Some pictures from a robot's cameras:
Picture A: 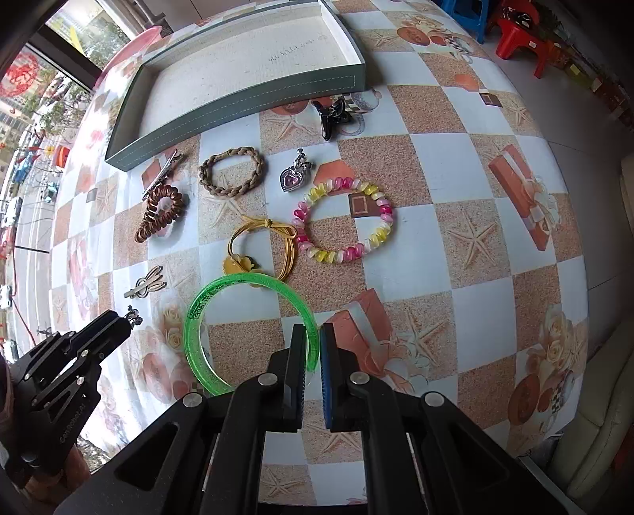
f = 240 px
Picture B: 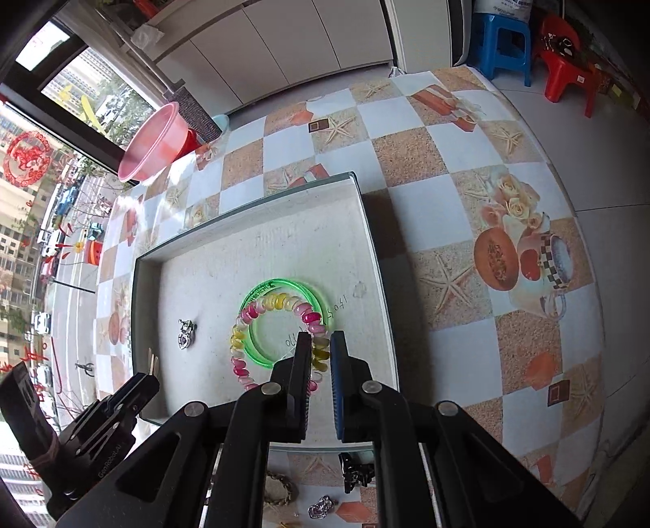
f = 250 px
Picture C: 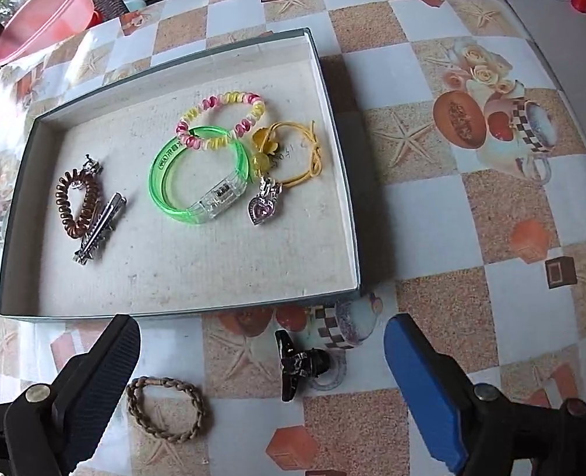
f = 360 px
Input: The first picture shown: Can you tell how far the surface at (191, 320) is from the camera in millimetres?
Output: 131 mm
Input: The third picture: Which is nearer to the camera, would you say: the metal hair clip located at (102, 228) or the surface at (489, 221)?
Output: the surface at (489, 221)
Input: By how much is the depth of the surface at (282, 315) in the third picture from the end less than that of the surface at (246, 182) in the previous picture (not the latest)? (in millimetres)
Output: 101 mm
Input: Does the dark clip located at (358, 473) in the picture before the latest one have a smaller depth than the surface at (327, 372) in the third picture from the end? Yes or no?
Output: no
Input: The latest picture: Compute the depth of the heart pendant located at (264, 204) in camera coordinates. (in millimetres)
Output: 238 mm
